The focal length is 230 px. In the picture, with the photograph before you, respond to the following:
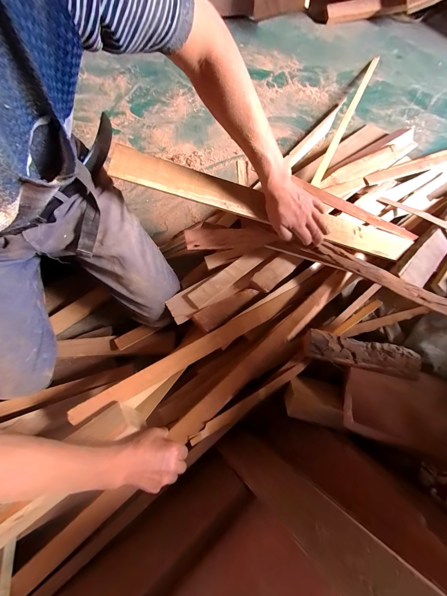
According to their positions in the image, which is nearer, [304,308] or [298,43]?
[304,308]

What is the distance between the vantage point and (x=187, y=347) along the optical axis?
0.502 m

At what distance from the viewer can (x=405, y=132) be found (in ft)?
2.455

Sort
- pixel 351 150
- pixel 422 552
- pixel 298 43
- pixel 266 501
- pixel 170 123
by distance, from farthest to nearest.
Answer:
pixel 298 43, pixel 170 123, pixel 351 150, pixel 266 501, pixel 422 552

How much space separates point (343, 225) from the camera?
21.90 inches

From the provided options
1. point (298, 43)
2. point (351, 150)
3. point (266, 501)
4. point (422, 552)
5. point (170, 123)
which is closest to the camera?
point (422, 552)

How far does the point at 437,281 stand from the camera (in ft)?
1.963

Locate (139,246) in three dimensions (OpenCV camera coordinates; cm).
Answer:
(-18.3, -11.3, 50.6)

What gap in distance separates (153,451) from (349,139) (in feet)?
3.468

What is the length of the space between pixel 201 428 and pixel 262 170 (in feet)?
1.737

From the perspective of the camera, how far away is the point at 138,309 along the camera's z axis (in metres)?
0.544

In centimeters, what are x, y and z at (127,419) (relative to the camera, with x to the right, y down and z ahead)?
(-17.9, 22.6, 43.2)

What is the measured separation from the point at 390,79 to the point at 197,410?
1353mm

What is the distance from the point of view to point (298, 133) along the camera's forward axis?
2.747ft

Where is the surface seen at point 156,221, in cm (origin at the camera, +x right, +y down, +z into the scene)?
(-22.3, -25.6, 77.1)

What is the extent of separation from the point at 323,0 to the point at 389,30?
304 millimetres

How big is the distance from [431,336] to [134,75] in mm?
1340

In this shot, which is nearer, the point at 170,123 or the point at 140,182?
the point at 140,182

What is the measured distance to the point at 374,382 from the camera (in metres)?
0.553

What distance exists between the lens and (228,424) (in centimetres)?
53.6

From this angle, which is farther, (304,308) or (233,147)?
(233,147)

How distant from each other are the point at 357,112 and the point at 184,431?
1211 millimetres

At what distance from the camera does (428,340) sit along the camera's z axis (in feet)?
1.901
